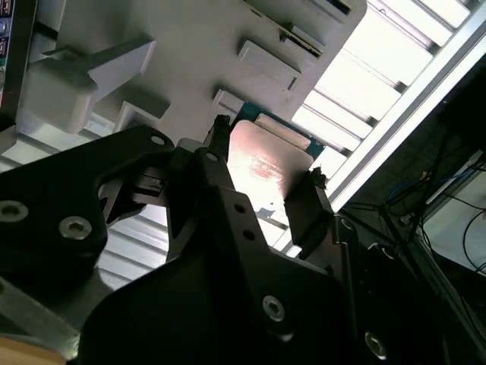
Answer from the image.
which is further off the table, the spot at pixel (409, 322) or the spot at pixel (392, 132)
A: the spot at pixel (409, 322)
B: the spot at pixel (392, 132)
A
